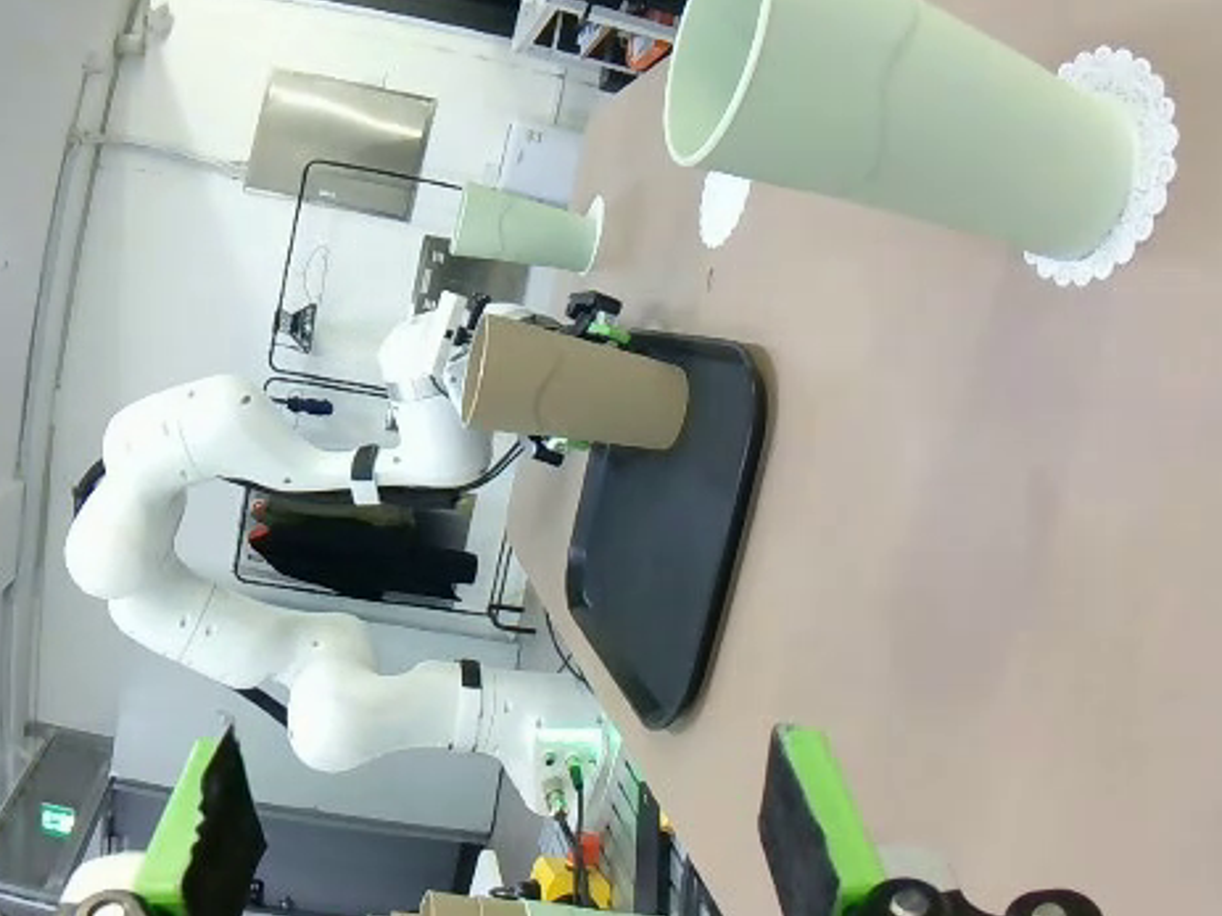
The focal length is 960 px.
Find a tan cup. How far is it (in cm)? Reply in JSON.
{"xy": [539, 381], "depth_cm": 66.7}
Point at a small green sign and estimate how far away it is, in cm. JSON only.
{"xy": [56, 819], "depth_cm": 436.8}
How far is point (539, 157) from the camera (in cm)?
427.1
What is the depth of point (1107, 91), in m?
0.289
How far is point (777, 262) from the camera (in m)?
0.582
